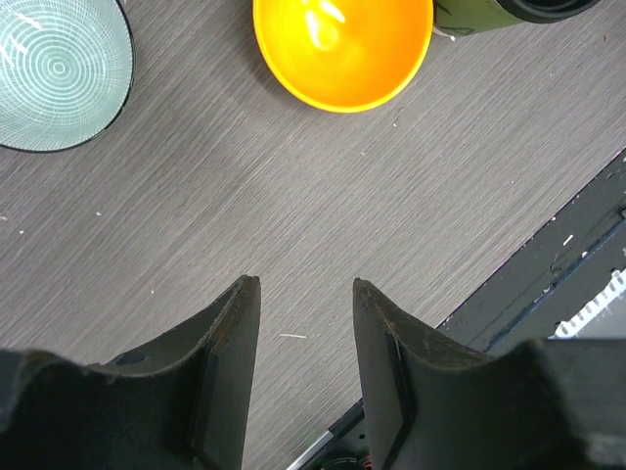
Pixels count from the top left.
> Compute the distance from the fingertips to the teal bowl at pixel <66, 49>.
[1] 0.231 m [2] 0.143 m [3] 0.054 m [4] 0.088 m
[1] 0.231 m
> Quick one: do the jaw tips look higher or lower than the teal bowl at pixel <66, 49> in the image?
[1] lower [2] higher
[1] lower
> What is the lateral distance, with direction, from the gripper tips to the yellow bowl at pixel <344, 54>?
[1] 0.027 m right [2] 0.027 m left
[1] 0.027 m right
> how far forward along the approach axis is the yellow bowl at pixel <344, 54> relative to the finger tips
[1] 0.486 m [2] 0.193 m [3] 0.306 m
[2] 0.193 m
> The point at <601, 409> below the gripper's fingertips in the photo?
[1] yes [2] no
[1] yes
